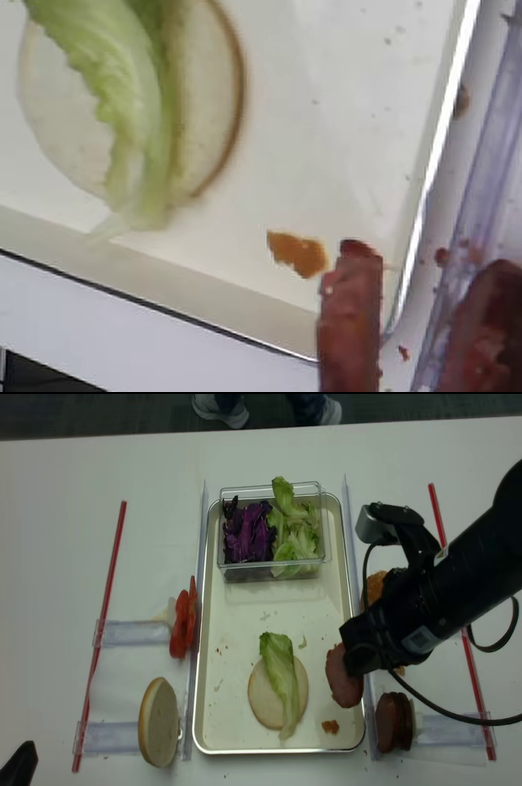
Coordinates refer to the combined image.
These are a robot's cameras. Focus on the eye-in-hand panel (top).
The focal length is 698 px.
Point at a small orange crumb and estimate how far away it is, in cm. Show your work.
Location: (297, 253)
Edges: (294, 271), (301, 236)
Apparent size = √((301 − 294)² + (271 − 236)²) = 36 px
True size ≈ 1.4 cm
Depth = focal length × true size ÷ apparent size = 698 × 1.4 ÷ 36 = 27.1 cm
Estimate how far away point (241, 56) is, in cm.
25.6
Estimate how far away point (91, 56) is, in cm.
25.4
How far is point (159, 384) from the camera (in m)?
0.306
